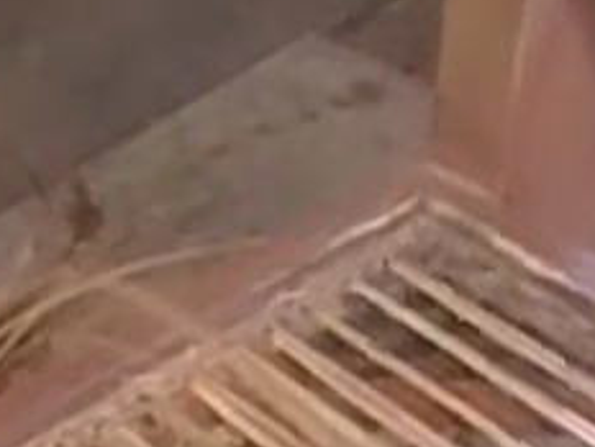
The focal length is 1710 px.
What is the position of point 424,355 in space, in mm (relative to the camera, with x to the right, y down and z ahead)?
(38, 40, 515)

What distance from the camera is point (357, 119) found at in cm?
153.4

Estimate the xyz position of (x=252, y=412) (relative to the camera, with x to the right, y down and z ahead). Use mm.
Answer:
(-13, 57, 515)

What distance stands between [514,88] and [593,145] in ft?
0.19

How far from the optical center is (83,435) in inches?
19.46

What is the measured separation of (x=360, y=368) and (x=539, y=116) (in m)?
0.12

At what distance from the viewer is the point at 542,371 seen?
1.680 feet

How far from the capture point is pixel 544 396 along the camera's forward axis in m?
0.51

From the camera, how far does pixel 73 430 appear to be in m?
0.49

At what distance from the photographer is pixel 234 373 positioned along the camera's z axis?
52.3cm

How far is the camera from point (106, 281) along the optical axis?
1.18m

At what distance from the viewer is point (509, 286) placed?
0.56 meters

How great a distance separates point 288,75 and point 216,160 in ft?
0.43

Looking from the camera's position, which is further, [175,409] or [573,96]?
[573,96]

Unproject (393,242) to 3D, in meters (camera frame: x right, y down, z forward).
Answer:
(0.032, 0.006, 0.566)

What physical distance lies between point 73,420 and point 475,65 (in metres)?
0.18

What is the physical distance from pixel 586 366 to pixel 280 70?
103.7 cm

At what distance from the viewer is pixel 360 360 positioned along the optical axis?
52.5 centimetres
